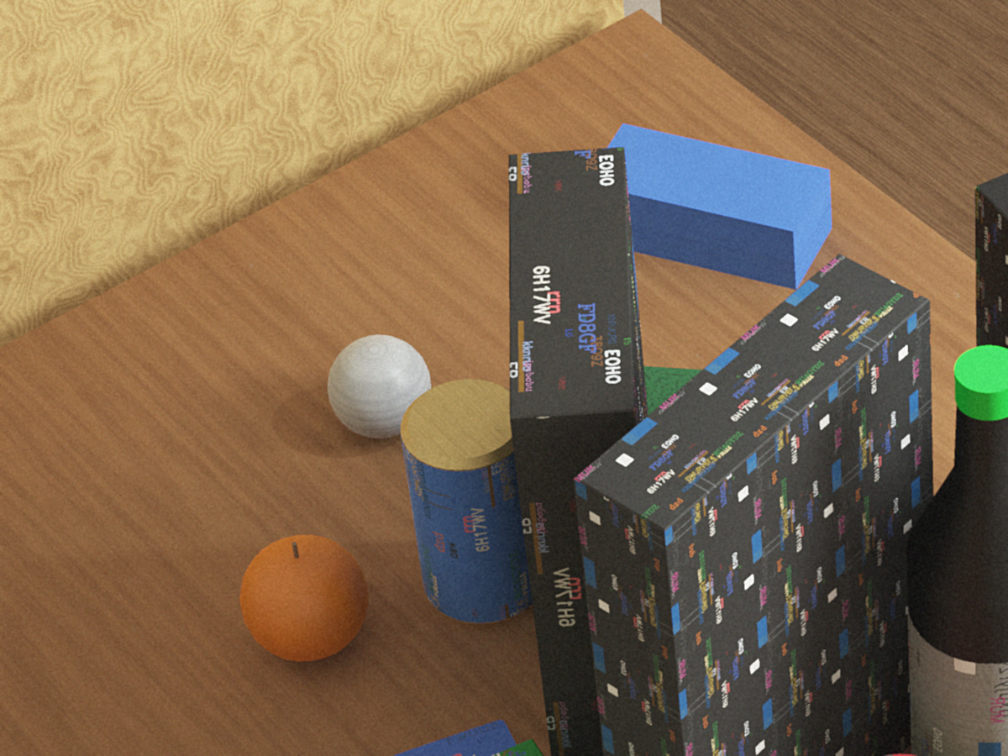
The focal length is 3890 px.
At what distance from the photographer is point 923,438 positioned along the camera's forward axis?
1819 millimetres

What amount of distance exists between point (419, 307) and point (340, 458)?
12.6 cm

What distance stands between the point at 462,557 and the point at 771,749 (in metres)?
0.23

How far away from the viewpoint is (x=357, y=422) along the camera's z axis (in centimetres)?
211.8

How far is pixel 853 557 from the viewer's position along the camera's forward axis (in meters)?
1.82

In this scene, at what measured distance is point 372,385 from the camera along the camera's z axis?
2107 millimetres

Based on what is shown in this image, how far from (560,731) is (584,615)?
3.30 inches

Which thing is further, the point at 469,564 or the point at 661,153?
the point at 661,153

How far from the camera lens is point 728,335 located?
2.18 meters

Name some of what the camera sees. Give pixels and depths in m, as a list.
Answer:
- block (724,207): 2.193 m
- can (466,501): 1.970 m

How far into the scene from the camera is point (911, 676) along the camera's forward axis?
72.37 inches

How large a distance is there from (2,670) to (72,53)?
1.209 feet

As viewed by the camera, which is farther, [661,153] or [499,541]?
[661,153]

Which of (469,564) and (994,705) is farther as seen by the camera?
(469,564)

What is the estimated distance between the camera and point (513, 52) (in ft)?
7.90

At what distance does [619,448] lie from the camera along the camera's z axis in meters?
1.71

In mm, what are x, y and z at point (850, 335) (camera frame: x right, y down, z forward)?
(156, -19, 1752)

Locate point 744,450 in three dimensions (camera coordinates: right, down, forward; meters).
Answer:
(0.106, 0.032, 1.705)
